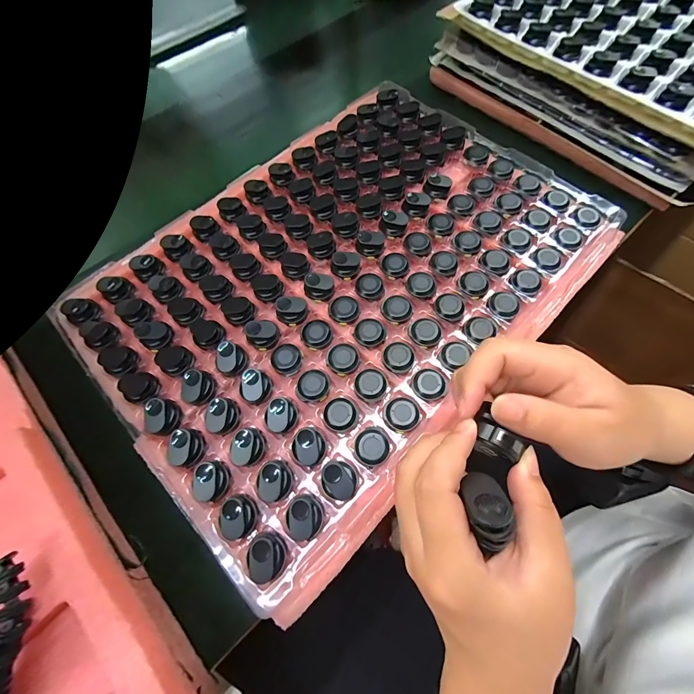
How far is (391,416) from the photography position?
0.275m

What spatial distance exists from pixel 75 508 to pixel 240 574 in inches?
4.65

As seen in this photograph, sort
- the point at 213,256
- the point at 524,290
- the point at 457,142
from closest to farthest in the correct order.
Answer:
the point at 524,290 → the point at 213,256 → the point at 457,142

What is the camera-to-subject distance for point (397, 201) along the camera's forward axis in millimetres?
373

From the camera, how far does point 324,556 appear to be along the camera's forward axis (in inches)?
9.71

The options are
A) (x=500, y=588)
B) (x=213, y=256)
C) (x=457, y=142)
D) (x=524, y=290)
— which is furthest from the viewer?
(x=457, y=142)

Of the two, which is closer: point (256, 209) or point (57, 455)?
point (57, 455)

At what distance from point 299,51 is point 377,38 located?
0.181 metres

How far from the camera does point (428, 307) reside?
320 millimetres

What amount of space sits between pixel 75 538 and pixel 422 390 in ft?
0.836

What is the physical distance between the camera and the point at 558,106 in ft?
1.299

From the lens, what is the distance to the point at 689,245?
72.3cm

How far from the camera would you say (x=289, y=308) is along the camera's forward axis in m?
0.310

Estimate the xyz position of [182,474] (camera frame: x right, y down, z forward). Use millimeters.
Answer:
(-134, 104, 264)

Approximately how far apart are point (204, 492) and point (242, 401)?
0.077 meters

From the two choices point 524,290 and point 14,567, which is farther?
point 524,290

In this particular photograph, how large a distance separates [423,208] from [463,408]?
0.266 metres

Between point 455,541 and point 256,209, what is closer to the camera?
point 455,541

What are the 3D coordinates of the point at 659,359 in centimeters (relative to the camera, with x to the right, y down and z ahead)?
(49.7, 2.0, 51.4)

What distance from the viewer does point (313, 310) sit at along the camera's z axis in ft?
1.084

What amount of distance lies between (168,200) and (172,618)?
889mm

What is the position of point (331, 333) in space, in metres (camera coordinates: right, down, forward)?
(-0.015, -0.013, 0.315)

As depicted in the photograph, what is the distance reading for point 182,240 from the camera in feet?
1.140
